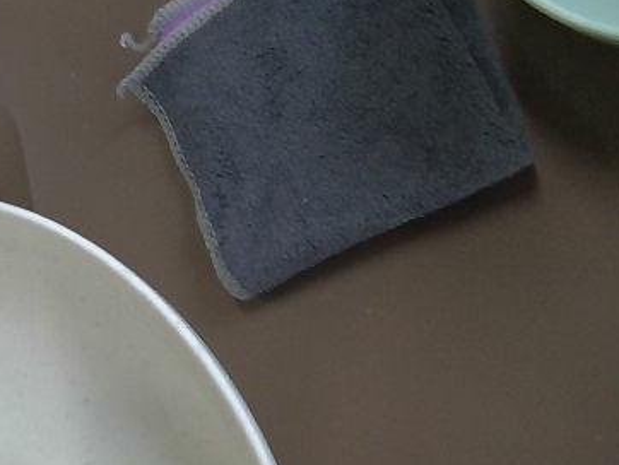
> Need to know the nearer one: the spot at (7, 429) or the spot at (204, 308).
the spot at (7, 429)
> Kindly provide the distance between the spot at (142, 300) and the spot at (163, 23). Measure in inches. No need to be exact.
around 7 inches
> Can you estimate how far the spot at (580, 28) is from the spot at (272, 171)? Measure in inches. No need to be exact.
around 5 inches
